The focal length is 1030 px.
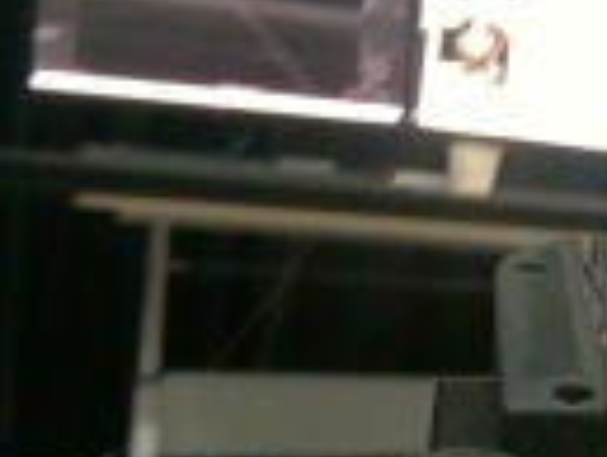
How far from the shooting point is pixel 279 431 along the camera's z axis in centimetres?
173.9

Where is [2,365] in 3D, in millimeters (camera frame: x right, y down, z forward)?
(-439, 208, 1624)

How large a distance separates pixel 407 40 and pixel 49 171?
770 mm

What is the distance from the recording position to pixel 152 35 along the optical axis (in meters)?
1.596

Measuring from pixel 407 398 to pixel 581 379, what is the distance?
1.710m

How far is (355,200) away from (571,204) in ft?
0.884

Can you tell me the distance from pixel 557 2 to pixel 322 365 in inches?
30.43

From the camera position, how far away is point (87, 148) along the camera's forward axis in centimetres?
162.4

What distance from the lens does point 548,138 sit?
1.743 meters

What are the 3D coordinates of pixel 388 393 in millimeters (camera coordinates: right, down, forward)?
(150, 285, 1756)

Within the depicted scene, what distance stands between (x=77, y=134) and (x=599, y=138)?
34.03 inches

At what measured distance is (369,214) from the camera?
3.757 ft

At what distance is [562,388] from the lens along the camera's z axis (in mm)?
82

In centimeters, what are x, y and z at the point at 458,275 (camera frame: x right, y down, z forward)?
(29.9, 9.0, 193.2)

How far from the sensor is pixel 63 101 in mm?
1605

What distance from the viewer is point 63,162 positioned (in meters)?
1.082

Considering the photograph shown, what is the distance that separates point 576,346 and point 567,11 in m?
1.721

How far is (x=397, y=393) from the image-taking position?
1759mm
